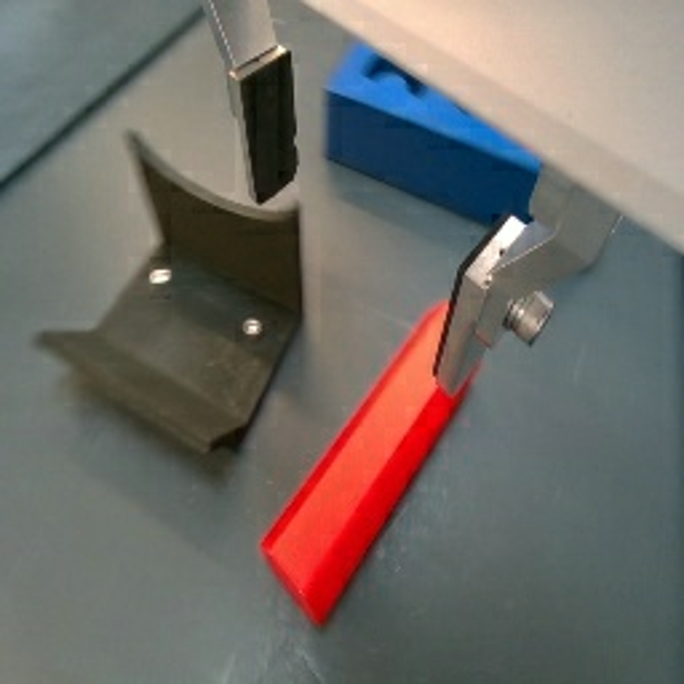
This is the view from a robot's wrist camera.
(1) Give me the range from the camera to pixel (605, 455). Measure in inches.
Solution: 9.9 inches
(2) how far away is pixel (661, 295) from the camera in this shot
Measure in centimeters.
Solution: 31.0 centimeters
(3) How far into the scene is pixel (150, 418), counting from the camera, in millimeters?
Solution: 218 millimeters
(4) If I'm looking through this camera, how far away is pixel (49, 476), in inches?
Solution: 9.3 inches
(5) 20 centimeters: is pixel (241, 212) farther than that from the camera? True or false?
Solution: True
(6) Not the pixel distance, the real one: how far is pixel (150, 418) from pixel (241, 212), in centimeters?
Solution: 10.3 centimeters
